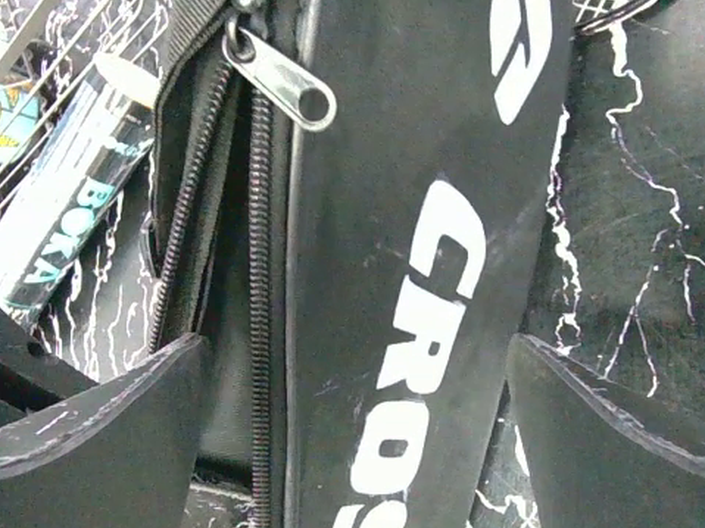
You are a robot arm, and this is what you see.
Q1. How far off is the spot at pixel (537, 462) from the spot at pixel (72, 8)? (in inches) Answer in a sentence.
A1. The spot at pixel (72, 8) and the spot at pixel (537, 462) sit about 24.9 inches from each other.

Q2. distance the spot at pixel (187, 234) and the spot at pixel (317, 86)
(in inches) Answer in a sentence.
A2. In the real scene, the spot at pixel (187, 234) and the spot at pixel (317, 86) are separated by 1.8 inches, point to point.

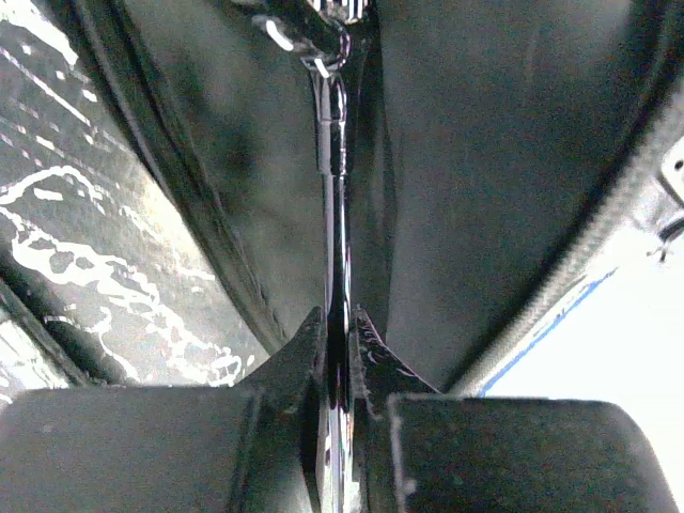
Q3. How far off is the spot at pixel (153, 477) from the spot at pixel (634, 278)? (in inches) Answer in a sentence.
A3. The spot at pixel (634, 278) and the spot at pixel (153, 477) sit about 13.5 inches from each other.

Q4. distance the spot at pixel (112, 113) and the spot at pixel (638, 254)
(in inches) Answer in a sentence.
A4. In the real scene, the spot at pixel (112, 113) and the spot at pixel (638, 254) are separated by 12.8 inches, point to point.

